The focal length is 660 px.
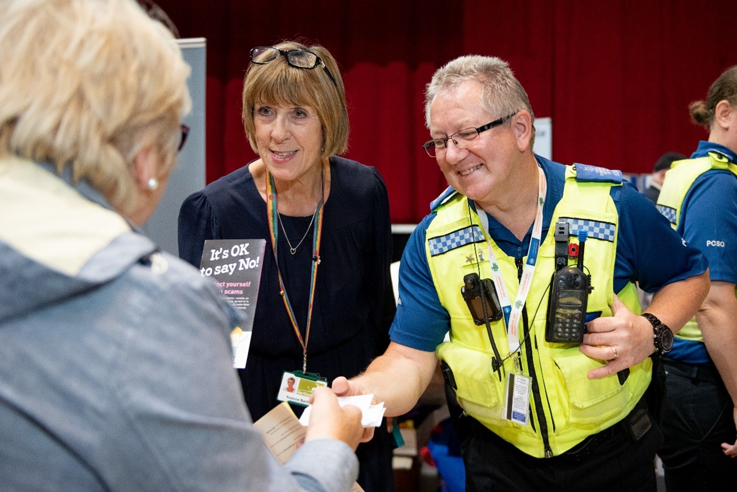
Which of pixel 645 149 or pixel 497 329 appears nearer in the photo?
pixel 497 329

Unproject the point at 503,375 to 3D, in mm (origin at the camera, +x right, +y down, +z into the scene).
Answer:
(372, 356, 1831)

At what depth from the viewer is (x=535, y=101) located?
5.20 m

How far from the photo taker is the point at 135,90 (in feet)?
2.89

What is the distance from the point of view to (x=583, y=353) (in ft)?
5.87

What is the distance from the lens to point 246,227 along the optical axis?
7.29 ft

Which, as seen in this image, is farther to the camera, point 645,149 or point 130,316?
point 645,149

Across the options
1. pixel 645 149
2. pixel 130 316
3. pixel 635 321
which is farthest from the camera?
pixel 645 149

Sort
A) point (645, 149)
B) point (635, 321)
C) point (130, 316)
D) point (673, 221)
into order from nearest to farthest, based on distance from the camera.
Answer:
point (130, 316) → point (635, 321) → point (673, 221) → point (645, 149)

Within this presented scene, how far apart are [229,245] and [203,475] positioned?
129cm

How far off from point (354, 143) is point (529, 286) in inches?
155

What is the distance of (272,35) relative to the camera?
5.62 metres

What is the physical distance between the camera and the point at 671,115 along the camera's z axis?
4980 mm

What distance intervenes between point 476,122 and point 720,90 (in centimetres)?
139

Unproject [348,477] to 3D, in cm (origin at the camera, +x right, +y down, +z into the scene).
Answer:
(-3, 37, 108)

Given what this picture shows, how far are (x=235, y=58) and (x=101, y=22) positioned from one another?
509cm

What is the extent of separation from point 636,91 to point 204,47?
330 centimetres

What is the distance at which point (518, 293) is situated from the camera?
1.83m

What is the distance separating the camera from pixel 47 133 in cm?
82

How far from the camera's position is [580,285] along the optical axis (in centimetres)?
174

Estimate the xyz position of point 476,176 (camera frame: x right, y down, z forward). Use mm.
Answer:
(309, -200, 1901)

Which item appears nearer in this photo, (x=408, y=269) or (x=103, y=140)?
(x=103, y=140)

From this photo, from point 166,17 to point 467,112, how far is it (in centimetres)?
100
